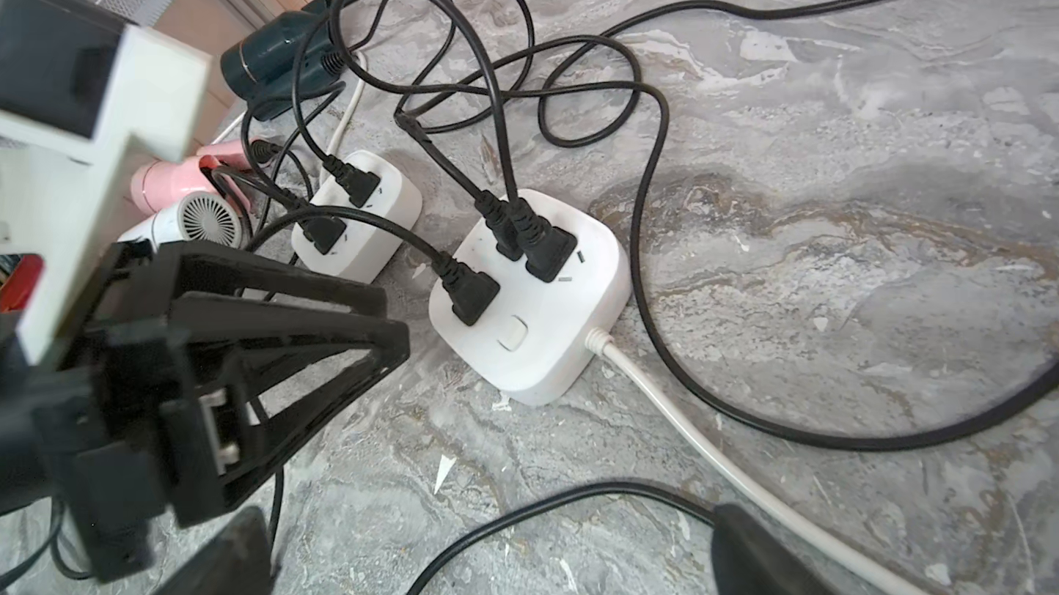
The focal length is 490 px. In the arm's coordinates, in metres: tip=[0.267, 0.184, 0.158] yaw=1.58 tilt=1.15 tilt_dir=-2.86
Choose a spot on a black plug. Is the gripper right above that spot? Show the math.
Black plug: at (471, 286)
Spot straight below the gripper: (682, 581)
Gap right in the picture ≈ -0.073 m
Gap up in the picture ≈ 0.125 m
Picture right, in the arm's axes = (cos(yaw), sin(yaw)) = (cos(1.58), sin(1.58)) = (-0.009, 1.000)
Picture up, in the arm's axes = (-sin(yaw), cos(yaw)) = (-1.000, -0.009)
Move = gap right × picture right + gap up × picture up = -0.073 × (-0.009, 1.000) + 0.125 × (-1.000, -0.009) = (-0.124, -0.074) m
New position = tip + move = (0.267, 0.184) + (-0.124, -0.074) = (0.143, 0.110) m
Distance to move = √((-0.124)² + (-0.074)²) = 0.144 m
Lined up (within 0.02 m)? 0.144 ≥ 0.02, so no
